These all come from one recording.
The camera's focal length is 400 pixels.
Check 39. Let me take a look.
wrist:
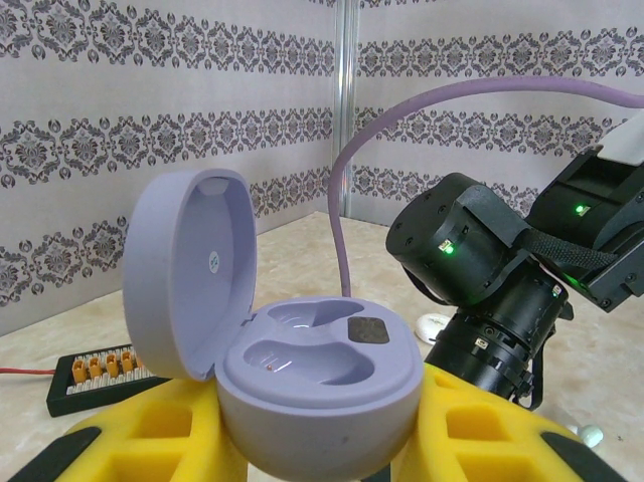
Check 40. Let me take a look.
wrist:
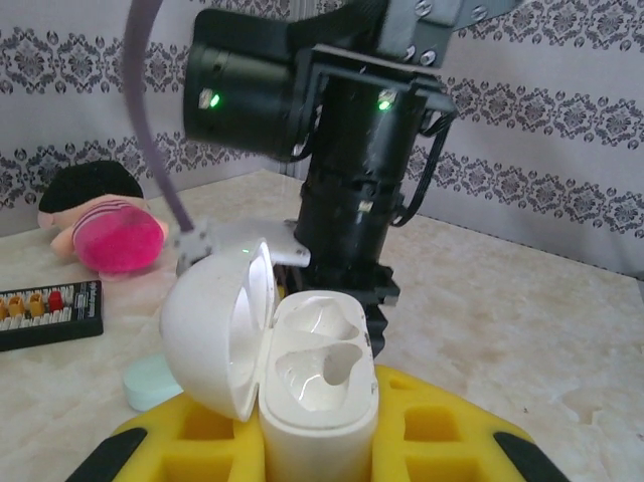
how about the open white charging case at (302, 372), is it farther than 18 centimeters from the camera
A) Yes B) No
B
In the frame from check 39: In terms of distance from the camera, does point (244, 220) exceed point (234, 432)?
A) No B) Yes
B
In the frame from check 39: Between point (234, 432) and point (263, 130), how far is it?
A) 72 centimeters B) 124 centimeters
A
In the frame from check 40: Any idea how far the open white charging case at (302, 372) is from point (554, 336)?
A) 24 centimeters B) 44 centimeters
B
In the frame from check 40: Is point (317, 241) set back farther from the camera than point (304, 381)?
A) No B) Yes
B
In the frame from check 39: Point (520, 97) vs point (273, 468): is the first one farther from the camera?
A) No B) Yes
B
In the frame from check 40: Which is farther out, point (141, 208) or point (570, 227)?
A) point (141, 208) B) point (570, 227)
B
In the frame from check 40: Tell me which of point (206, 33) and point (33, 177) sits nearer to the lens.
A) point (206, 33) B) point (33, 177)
A
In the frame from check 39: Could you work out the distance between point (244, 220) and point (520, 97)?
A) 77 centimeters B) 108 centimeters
A
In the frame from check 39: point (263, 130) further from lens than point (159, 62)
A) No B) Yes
B
